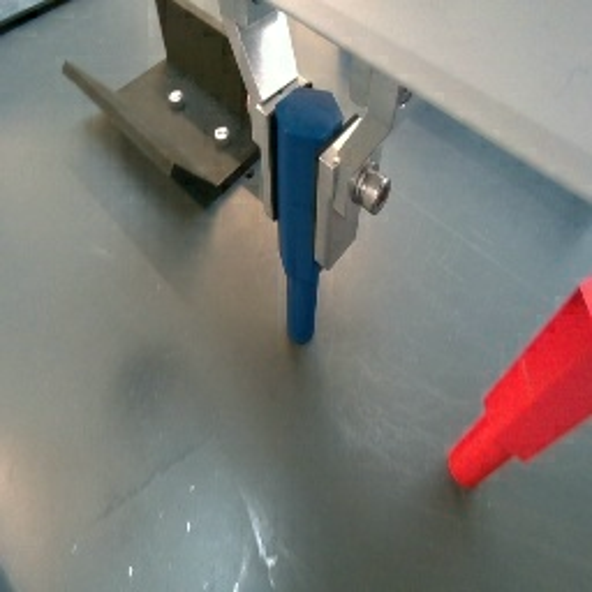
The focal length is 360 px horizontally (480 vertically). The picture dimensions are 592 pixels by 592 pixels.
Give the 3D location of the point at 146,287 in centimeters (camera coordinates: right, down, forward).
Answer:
(-8.3, -0.3, 21.0)

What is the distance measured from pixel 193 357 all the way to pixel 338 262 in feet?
0.307

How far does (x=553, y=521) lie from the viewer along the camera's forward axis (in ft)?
0.514

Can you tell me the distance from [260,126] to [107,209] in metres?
0.153

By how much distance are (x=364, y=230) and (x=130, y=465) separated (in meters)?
0.163

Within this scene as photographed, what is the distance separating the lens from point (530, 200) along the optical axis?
0.784 ft

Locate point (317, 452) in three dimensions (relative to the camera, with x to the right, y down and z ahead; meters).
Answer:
(0.013, 0.055, 0.170)

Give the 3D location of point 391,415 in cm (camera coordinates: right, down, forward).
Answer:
(5.0, 4.4, 17.7)

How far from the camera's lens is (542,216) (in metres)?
0.233

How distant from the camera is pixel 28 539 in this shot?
154mm

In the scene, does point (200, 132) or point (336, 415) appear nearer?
point (336, 415)

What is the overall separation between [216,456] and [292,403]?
4.1 centimetres

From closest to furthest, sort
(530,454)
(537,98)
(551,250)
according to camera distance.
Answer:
(537,98) → (530,454) → (551,250)

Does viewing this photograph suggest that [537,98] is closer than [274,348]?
Yes

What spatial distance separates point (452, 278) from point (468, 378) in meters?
0.048

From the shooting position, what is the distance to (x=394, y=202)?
23.8 centimetres

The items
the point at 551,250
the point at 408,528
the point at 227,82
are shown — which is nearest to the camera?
the point at 408,528

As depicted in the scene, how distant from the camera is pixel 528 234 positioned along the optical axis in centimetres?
22.6

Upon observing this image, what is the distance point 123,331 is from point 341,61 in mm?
242

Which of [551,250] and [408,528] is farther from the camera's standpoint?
[551,250]

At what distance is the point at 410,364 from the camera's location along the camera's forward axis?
0.189 metres

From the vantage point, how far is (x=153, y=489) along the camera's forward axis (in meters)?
0.163

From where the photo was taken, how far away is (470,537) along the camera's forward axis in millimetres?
154
